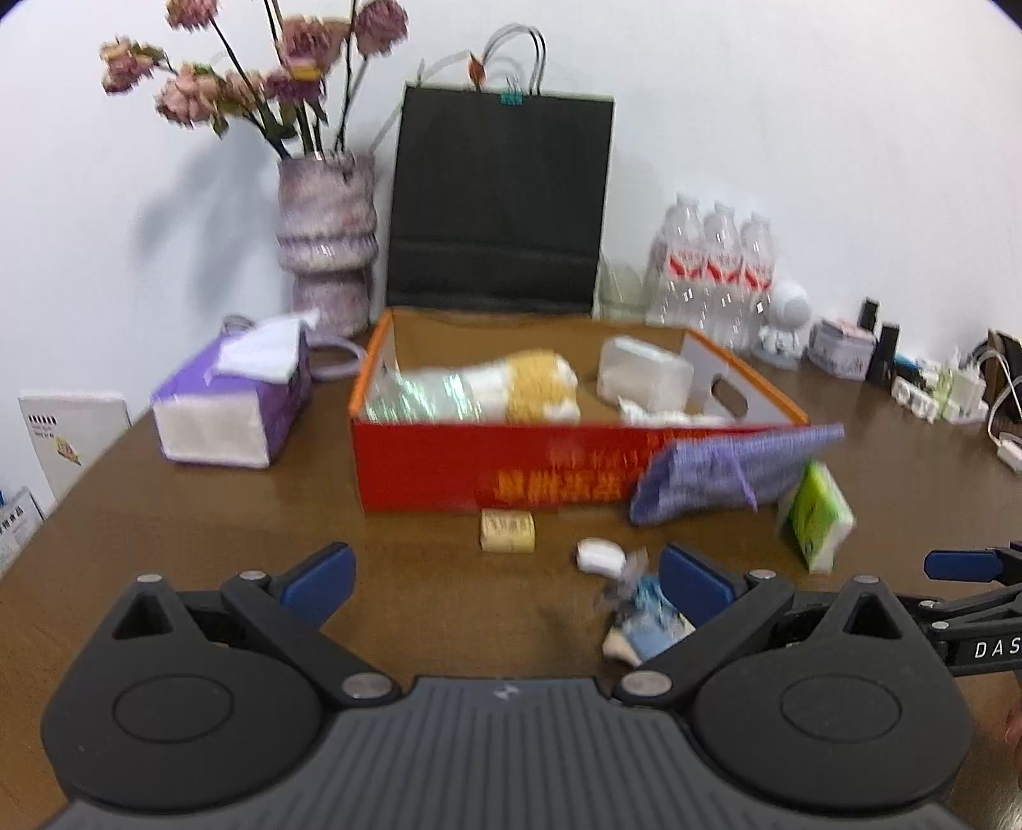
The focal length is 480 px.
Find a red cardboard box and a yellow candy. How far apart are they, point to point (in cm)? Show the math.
Red cardboard box: pixel (448, 467), depth ≈ 28.2 cm
Yellow candy: pixel (508, 530), depth ≈ 28.0 cm
Gap in the image plane ≈ 5.2 cm
Depth gap = 28.2 - 28.0 = 0.2 cm
Total distance = √(gap in the image plane² + depth gap²) = √(5.2² + 0.2²) = 5.2 cm
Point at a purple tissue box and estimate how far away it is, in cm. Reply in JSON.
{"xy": [234, 403], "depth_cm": 29.7}
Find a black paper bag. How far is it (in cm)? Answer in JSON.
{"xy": [502, 198], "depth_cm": 50.7}
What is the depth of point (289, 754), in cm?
4.2
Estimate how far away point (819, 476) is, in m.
0.284
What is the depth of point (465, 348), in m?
0.479
